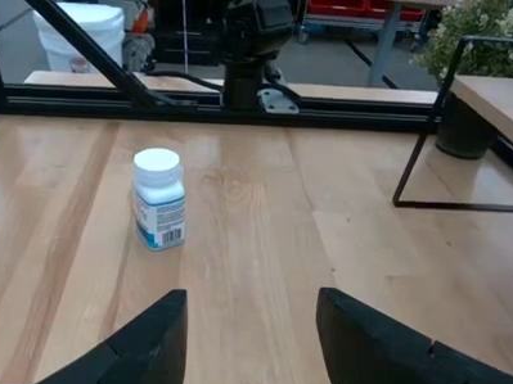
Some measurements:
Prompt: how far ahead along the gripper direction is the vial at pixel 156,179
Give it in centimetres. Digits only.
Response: 25.5

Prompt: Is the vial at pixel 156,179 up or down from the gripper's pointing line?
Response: down

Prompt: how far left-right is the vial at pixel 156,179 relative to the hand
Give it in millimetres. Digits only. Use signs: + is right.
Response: -59

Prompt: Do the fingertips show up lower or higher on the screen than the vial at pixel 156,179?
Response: lower

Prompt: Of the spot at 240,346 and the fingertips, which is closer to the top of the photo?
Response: the fingertips

